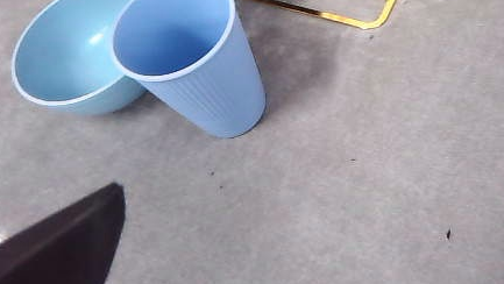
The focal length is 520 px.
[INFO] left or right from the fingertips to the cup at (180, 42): Left
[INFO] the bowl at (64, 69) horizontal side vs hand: Left
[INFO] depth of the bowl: 44.8 cm
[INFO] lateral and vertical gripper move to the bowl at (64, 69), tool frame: 21.6 cm to the left, 8.7 cm down
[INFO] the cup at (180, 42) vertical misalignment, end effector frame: 4.4 cm down
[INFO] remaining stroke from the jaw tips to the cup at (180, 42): 25.7 cm
